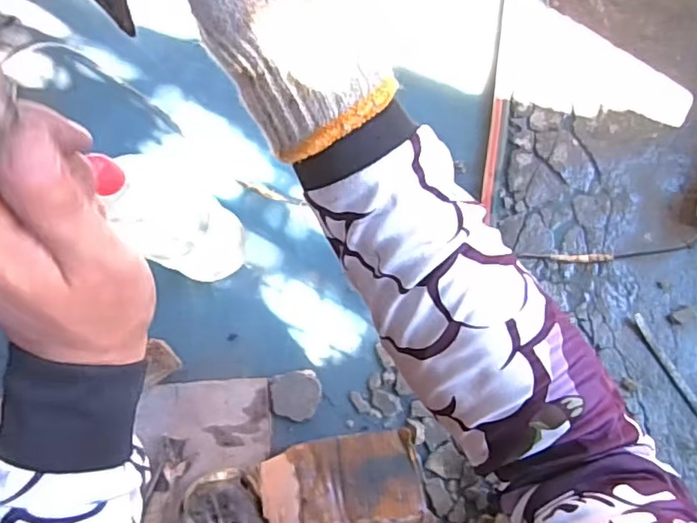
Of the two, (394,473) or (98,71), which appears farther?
(98,71)

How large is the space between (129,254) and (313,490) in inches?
21.57

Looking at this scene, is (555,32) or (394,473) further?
(555,32)

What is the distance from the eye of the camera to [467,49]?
2.805ft

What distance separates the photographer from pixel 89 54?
0.89 m

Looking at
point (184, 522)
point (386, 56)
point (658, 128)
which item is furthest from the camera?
point (386, 56)

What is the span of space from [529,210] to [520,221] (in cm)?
1.9

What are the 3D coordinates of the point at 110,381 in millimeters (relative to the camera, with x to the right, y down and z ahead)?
(-112, 61, 309)

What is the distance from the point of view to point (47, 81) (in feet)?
2.94

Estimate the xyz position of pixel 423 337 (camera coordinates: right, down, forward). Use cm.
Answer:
(3.8, 3.7, 27.5)

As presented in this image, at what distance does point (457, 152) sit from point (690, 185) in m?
0.34

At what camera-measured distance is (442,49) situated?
86.6 centimetres

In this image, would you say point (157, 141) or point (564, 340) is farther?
point (157, 141)

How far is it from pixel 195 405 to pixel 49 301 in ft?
1.77

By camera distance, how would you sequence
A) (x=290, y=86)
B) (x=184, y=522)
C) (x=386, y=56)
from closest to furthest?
(x=290, y=86), (x=184, y=522), (x=386, y=56)

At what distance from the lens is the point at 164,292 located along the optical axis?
817mm

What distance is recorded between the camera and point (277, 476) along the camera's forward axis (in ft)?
2.29

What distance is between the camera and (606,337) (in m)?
0.74

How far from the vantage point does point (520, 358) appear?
0.26 m

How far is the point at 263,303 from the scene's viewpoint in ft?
2.64

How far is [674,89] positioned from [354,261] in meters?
0.74

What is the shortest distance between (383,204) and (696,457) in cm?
70.7

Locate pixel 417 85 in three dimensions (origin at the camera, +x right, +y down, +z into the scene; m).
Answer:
(0.109, -0.254, 0.869)
